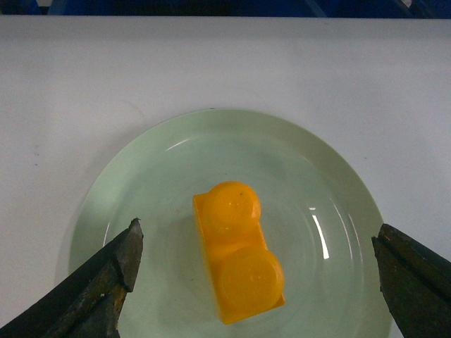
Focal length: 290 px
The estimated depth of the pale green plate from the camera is 7.2 inches.
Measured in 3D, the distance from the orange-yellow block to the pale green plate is 3.3 inches.
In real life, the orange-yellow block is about 2.2 inches long.
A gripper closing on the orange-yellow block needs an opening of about 1.1 inches.
